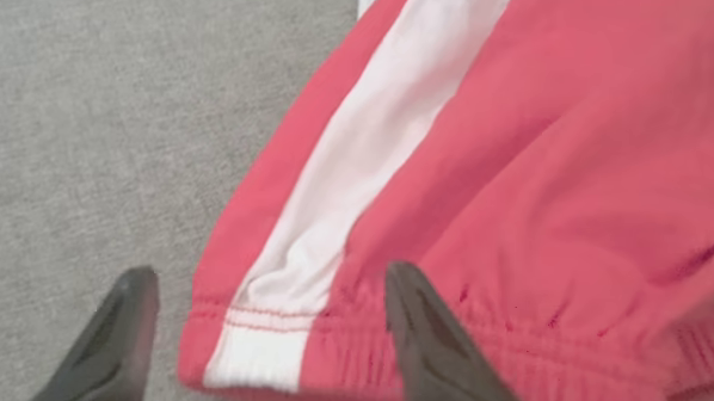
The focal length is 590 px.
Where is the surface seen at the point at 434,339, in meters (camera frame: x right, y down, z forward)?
(0.011, 0.020, 0.087)

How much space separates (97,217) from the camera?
0.155 metres

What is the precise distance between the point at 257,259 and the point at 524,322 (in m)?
0.057

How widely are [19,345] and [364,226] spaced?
0.293ft

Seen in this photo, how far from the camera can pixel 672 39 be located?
170 mm

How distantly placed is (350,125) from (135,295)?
8.2 centimetres

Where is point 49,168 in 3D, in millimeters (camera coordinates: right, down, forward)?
(-89, -10, 159)

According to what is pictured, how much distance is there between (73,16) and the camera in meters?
0.197

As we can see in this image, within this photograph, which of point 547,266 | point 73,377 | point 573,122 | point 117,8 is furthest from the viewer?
point 117,8

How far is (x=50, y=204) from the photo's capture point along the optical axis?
15.3 cm

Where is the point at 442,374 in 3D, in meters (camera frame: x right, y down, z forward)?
(0.012, 0.024, 0.081)

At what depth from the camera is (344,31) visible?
0.220 meters

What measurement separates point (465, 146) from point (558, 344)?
0.182 feet

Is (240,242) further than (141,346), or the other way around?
(240,242)

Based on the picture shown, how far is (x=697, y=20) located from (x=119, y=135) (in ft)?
0.552

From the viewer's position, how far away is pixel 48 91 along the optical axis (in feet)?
0.575

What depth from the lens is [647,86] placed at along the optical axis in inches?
6.16

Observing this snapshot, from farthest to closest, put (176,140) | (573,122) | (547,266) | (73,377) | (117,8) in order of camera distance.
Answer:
1. (117,8)
2. (176,140)
3. (573,122)
4. (547,266)
5. (73,377)

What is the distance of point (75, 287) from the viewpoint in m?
0.142

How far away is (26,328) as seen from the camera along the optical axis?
133 millimetres

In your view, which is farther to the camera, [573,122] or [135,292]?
[573,122]

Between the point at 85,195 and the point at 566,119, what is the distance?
128mm

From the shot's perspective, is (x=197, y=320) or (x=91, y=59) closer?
(x=197, y=320)
